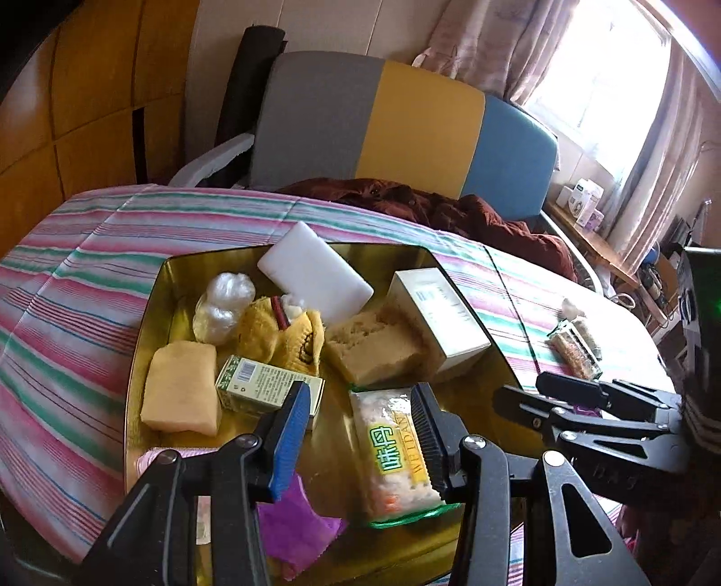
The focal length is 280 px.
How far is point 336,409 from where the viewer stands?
0.205m

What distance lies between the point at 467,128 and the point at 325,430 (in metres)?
0.994

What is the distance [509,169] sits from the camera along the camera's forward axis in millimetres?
810

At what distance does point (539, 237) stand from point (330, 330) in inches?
24.41

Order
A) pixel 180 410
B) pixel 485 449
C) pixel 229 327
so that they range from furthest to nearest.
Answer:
pixel 229 327
pixel 180 410
pixel 485 449

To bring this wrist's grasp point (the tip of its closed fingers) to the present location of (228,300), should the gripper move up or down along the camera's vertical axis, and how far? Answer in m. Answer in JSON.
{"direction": "up", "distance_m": 0.047}

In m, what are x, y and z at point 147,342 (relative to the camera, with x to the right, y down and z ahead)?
(-0.157, 0.020, 0.161)

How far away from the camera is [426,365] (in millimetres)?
216

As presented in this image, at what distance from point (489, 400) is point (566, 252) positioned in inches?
21.55

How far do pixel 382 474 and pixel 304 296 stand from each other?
0.503ft

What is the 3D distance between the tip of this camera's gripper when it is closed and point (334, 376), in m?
0.094

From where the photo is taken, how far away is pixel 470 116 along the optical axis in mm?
717

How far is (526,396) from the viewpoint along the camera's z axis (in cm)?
12.6

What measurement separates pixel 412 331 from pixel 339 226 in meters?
0.227

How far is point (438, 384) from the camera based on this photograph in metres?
0.236

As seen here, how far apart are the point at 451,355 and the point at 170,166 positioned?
53.20 inches

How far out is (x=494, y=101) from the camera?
683mm

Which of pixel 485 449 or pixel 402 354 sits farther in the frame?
pixel 402 354

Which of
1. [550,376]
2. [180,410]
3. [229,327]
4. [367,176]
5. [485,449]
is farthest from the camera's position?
[367,176]

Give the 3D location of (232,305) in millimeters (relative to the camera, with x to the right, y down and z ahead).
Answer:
(-103, -8, 210)

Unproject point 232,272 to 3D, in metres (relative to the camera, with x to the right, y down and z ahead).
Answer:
(-0.119, -0.041, 0.241)

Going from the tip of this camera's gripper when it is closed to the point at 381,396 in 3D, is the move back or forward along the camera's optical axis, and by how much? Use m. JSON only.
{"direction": "forward", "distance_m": 0.063}

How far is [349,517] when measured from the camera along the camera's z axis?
15.0 centimetres

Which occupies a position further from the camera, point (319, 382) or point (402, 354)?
point (402, 354)

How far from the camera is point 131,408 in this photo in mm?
121

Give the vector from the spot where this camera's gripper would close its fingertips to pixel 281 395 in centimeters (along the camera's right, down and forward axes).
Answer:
(-5.0, 1.7, 3.8)

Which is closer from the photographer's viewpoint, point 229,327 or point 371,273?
point 229,327
